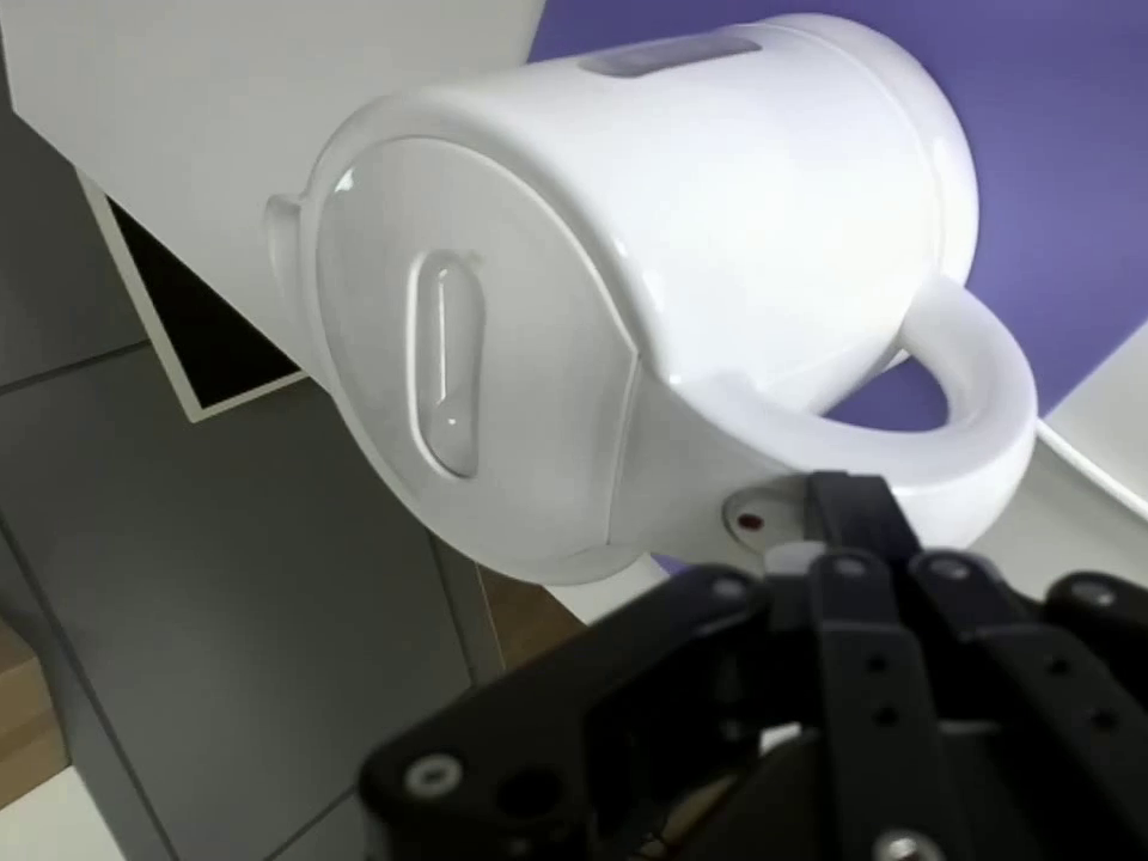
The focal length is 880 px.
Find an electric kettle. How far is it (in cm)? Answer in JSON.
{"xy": [617, 246], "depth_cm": 17.1}
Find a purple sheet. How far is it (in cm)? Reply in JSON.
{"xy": [1143, 133], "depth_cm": 26.8}
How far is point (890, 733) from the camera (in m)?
0.086
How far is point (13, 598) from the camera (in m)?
1.159
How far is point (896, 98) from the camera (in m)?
0.271
